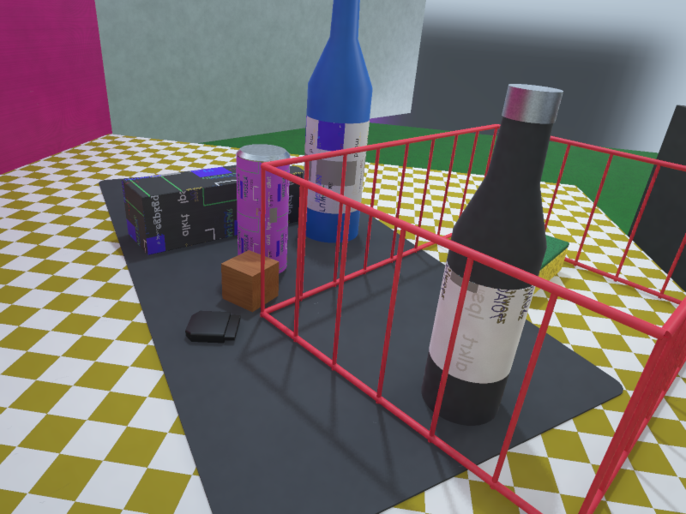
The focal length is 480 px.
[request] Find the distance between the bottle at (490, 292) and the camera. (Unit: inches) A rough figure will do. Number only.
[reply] 12
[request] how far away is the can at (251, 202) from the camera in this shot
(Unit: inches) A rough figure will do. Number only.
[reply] 19
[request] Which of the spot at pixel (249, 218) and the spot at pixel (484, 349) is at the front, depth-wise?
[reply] spot at pixel (484, 349)
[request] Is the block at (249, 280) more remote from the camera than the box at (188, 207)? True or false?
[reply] false
